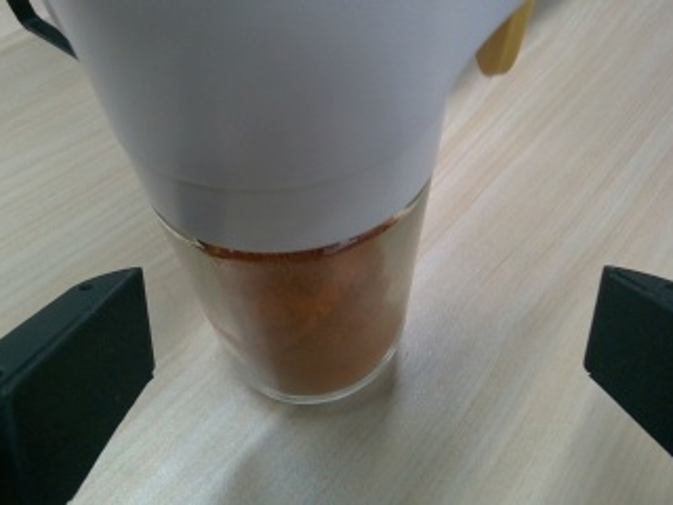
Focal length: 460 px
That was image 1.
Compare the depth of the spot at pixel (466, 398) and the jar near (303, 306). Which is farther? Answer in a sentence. Out of the spot at pixel (466, 398) and the jar near (303, 306), the one further from the camera is the spot at pixel (466, 398).
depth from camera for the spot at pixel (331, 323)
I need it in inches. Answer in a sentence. From the lens, the spot at pixel (331, 323) is about 5.2 inches away.
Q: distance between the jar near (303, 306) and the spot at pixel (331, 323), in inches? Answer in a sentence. The segment joining the jar near (303, 306) and the spot at pixel (331, 323) has a length of 0.5 inches.
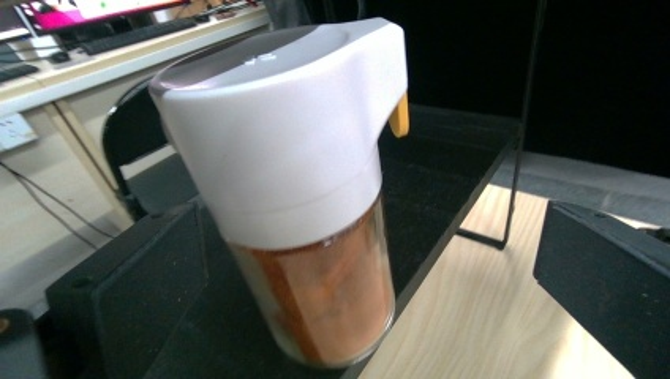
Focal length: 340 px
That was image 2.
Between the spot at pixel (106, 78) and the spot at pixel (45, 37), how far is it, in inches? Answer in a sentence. The actual distance between the spot at pixel (45, 37) and the spot at pixel (106, 78) is close to 22.2 inches.
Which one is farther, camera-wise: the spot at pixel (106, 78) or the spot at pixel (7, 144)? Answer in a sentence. Of the spot at pixel (106, 78) and the spot at pixel (7, 144), the one sitting further away is the spot at pixel (106, 78).
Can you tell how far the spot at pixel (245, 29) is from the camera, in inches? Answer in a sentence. Relative to the camera, the spot at pixel (245, 29) sits at a depth of 79.1 inches.
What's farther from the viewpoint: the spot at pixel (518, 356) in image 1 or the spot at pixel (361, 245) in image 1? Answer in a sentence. Between the spot at pixel (518, 356) in image 1 and the spot at pixel (361, 245) in image 1, the one lying at greater depth is the spot at pixel (518, 356) in image 1.
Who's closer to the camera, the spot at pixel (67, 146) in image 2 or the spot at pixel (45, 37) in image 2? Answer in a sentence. Comparing the spot at pixel (67, 146) in image 2 and the spot at pixel (45, 37) in image 2, the smaller distance from the camera belongs to the spot at pixel (67, 146) in image 2.
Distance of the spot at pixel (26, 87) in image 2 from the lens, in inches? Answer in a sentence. From where the picture was taken, the spot at pixel (26, 87) in image 2 is about 53.0 inches away.
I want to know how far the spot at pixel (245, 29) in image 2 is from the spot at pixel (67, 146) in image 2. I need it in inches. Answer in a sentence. Between the spot at pixel (245, 29) in image 2 and the spot at pixel (67, 146) in image 2, the distance is 44.3 inches.
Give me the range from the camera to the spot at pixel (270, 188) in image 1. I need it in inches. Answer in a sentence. The camera depth at the spot at pixel (270, 188) in image 1 is 3.6 inches.
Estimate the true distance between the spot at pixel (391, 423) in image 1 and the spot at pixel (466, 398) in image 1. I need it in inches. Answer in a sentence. The direct distance between the spot at pixel (391, 423) in image 1 and the spot at pixel (466, 398) in image 1 works out to 1.2 inches.
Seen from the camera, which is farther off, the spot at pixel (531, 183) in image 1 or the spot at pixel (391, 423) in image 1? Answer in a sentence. Between the spot at pixel (531, 183) in image 1 and the spot at pixel (391, 423) in image 1, the greater distance from the camera belongs to the spot at pixel (531, 183) in image 1.
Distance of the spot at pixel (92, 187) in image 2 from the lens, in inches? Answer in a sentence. From where the picture was taken, the spot at pixel (92, 187) in image 2 is about 61.3 inches away.
